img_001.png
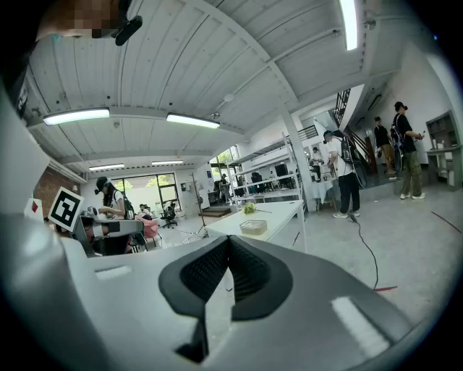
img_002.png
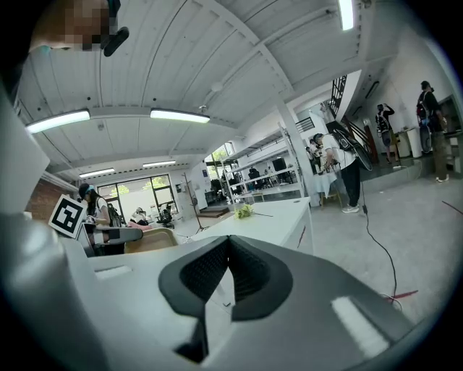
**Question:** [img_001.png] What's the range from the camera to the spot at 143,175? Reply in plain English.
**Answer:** Looks like 4.42 m.

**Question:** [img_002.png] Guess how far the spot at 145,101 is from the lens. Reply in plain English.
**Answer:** About 1.37 m from the camera.

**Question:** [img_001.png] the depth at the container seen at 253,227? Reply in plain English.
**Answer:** It's roughly 0.59 m from the lens.

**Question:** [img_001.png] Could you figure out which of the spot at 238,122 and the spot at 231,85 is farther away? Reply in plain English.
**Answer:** The spot at 238,122 is more distant.

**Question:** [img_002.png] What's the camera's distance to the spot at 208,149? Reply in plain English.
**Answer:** Somewhere near 4.44 m.

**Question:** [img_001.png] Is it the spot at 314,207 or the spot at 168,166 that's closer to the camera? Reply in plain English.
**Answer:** The spot at 314,207, by the look of it.

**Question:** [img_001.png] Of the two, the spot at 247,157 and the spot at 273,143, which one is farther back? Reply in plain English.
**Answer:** The spot at 247,157 is more distant.

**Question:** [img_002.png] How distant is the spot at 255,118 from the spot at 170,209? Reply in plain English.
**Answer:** I'd say 4.72 m.

